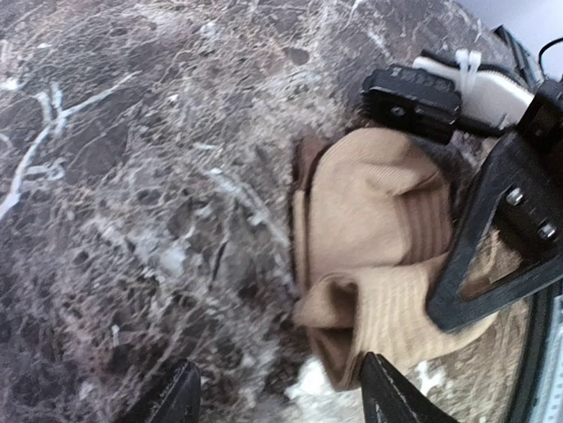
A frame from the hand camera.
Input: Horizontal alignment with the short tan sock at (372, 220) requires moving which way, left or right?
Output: Right.
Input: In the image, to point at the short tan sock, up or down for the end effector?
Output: Up.
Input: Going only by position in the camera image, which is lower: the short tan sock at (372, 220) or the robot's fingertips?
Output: The robot's fingertips.
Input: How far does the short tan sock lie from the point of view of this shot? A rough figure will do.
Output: 0.14 meters.
